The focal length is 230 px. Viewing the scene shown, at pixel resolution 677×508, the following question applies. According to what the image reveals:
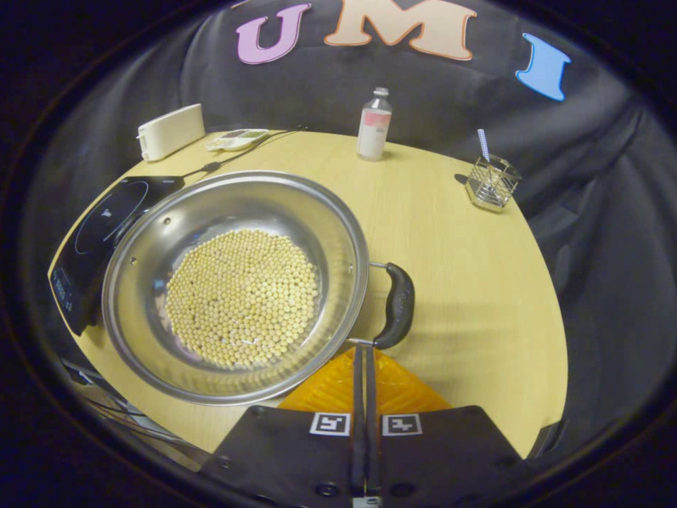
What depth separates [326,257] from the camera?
0.225 metres

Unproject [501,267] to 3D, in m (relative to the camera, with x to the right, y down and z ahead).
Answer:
(0.228, 0.020, 0.261)

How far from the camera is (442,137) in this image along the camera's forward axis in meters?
0.505

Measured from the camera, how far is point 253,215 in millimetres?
270

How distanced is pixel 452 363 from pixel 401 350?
0.054 metres

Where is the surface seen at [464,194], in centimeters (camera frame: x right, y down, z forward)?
(25.0, -14.0, 39.4)

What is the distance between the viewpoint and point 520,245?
29.7cm

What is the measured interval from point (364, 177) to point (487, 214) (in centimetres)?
24.7

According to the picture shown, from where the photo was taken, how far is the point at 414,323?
8.04 inches

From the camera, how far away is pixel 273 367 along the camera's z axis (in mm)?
158

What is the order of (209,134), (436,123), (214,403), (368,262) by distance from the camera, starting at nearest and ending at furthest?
(214,403) → (368,262) → (436,123) → (209,134)

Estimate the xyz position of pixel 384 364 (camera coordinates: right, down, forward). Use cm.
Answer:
(2.4, 7.0, 11.2)

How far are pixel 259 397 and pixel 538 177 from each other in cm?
82.3

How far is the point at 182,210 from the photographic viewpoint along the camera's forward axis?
9.19 inches

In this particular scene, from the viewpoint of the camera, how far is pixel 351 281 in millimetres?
169

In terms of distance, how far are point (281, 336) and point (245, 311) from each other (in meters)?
0.047

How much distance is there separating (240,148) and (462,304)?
1.968ft

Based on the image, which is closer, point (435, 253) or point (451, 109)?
point (435, 253)

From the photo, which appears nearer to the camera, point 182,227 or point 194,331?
point 194,331

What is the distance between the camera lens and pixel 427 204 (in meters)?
0.354

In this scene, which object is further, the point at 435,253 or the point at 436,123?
the point at 436,123

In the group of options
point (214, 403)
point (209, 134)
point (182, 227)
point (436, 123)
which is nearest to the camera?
point (214, 403)

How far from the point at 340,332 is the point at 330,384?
46 millimetres
